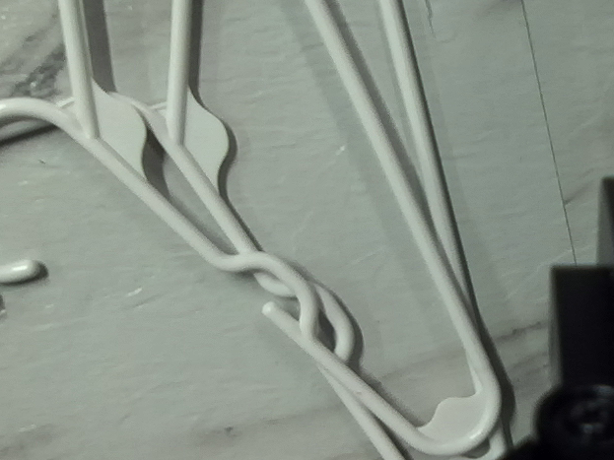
estimated depth of pixel (153, 381) (cm) = 35.6
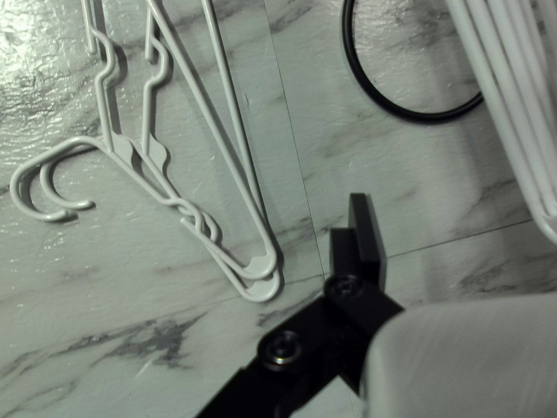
estimated depth of pixel (240, 307) (cm) = 36.7
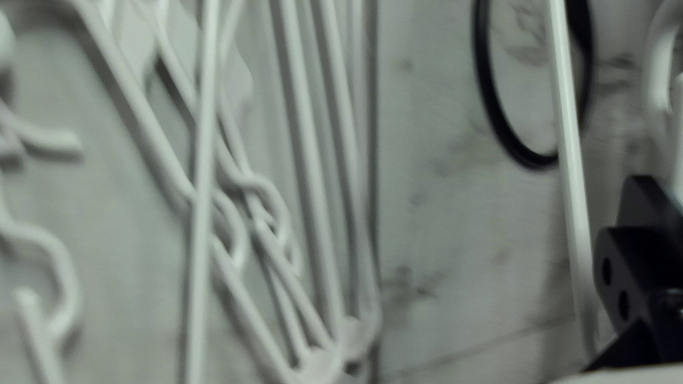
estimated depth of pixel (459, 50) (cm) = 35.1
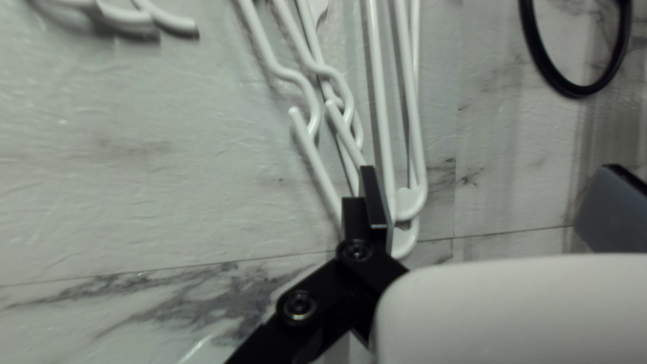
estimated depth of pixel (520, 239) (cm) = 28.5
